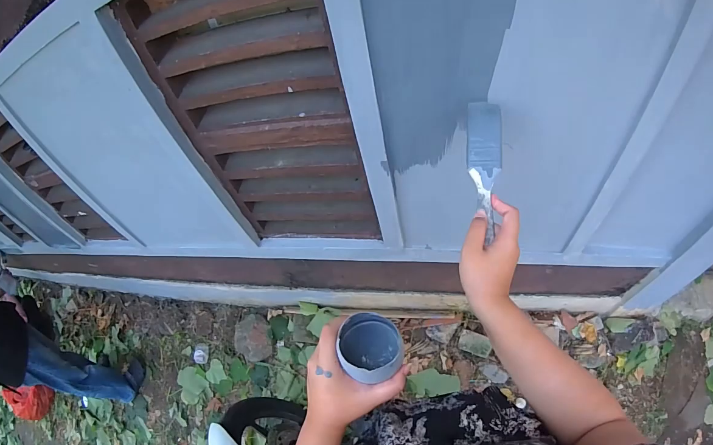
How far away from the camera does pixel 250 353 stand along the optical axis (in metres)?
1.507

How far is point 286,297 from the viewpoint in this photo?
57.27 inches

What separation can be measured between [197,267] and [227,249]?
12.87 inches

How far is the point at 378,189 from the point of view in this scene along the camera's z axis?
762mm

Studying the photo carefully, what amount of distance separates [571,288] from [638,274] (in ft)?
0.819

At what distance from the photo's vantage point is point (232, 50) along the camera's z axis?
0.550 meters

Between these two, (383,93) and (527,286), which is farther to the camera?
(527,286)

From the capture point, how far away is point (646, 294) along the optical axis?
992mm

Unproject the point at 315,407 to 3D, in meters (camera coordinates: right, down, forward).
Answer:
(-0.056, 0.216, 0.406)

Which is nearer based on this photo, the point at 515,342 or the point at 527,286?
the point at 515,342

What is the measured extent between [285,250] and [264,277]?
0.981 feet

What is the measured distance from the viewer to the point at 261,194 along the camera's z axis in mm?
922

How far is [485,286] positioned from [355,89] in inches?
13.43

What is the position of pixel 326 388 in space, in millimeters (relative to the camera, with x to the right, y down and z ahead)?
(-40, 189, 401)

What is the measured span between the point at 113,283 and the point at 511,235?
211.4 centimetres

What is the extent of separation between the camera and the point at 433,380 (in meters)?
1.297

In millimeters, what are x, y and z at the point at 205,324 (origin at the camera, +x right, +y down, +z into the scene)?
(-745, 460, 1654)

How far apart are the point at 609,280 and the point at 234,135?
1.189 m

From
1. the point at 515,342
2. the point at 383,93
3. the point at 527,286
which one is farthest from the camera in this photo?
the point at 527,286

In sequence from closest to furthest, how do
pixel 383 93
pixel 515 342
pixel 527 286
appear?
pixel 515 342 < pixel 383 93 < pixel 527 286

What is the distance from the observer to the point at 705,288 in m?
1.183

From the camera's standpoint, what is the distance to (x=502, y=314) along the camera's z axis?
0.412 m
